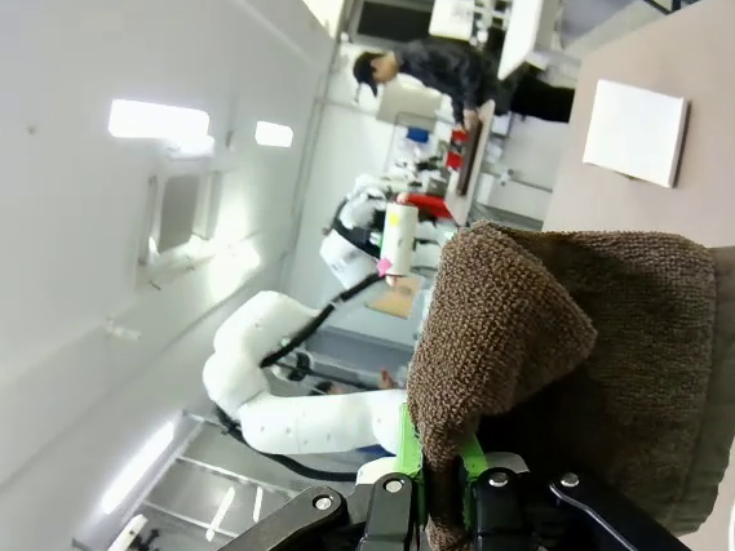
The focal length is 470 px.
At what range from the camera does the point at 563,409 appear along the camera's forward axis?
13.3 centimetres

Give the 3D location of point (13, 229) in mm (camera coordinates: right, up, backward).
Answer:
(-1390, 199, -1488)

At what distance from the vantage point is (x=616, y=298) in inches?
5.10

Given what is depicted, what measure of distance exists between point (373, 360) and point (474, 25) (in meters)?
3.86

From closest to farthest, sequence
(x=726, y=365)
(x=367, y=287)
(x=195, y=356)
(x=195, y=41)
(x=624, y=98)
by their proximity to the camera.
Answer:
(x=726, y=365) → (x=624, y=98) → (x=367, y=287) → (x=195, y=41) → (x=195, y=356)

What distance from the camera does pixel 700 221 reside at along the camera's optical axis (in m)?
0.38

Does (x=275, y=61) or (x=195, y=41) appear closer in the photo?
(x=195, y=41)

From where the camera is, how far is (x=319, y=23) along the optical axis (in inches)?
187.85

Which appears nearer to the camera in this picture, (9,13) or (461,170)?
(9,13)

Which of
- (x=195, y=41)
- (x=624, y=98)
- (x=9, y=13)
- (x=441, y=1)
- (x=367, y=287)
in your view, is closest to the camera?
(x=624, y=98)

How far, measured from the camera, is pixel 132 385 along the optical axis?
2687 millimetres

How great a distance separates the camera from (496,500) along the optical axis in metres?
0.09

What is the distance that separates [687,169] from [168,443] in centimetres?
376.4

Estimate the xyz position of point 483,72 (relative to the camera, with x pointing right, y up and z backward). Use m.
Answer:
(0.574, 0.989, -2.117)

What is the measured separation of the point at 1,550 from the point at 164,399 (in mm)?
1791

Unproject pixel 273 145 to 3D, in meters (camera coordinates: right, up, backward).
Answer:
(-0.884, 1.245, -4.302)

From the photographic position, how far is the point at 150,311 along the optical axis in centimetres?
277.8

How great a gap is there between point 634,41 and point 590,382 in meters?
0.69

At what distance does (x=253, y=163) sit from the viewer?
3.94 metres

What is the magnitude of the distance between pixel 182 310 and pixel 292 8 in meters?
2.92

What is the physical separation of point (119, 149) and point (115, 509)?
231.7 centimetres

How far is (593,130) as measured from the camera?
1.615 feet

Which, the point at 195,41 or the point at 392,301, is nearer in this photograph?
the point at 195,41
